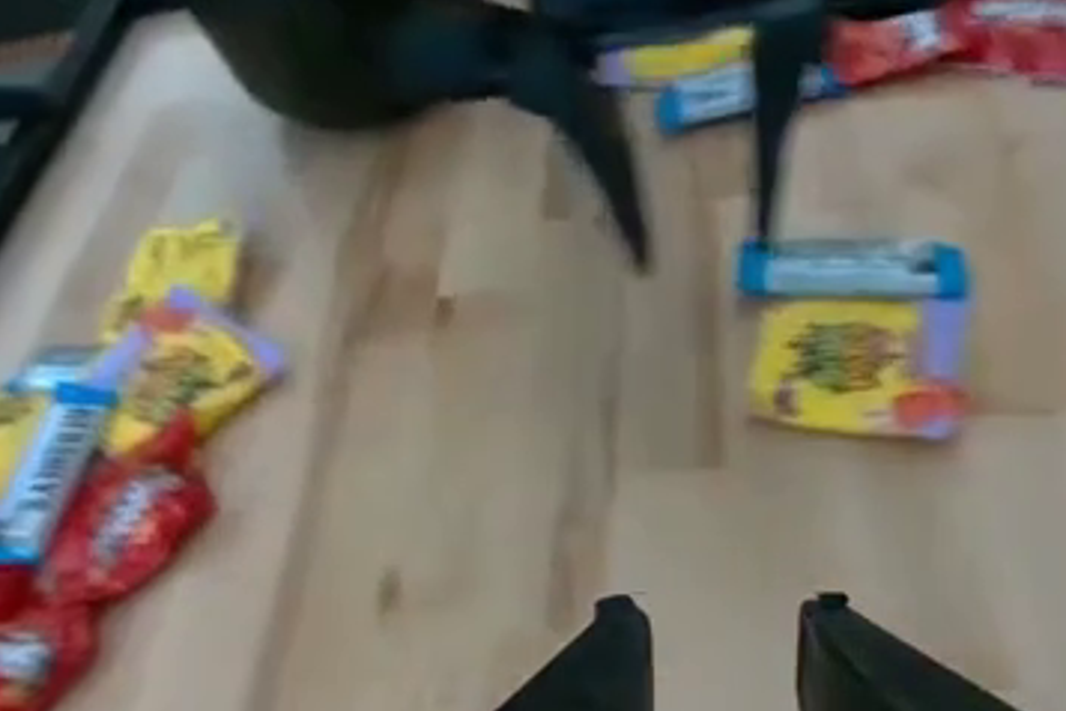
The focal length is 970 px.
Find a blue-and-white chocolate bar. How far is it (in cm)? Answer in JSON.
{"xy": [798, 267], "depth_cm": 40.4}
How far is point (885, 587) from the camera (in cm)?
32.7
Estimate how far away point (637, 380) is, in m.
0.400
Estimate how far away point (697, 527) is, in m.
0.354
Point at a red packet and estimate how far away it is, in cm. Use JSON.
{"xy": [141, 509], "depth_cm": 38.4}
